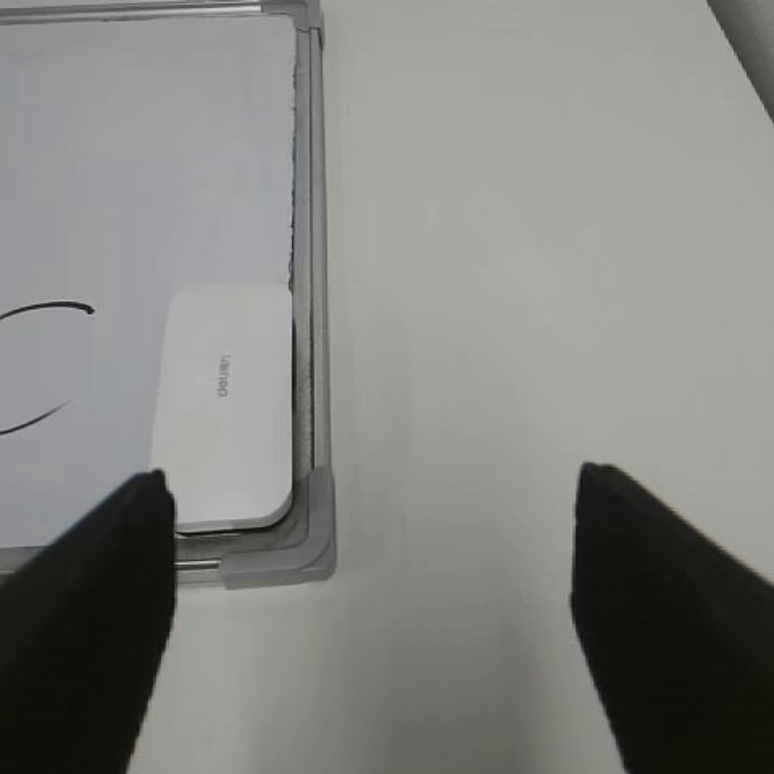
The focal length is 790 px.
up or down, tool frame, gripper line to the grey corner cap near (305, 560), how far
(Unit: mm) About 143 millimetres down.
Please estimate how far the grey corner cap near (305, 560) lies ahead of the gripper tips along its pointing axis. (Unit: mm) Something like 170 millimetres.
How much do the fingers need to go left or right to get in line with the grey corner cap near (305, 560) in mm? 25 millimetres to the left, more or less.
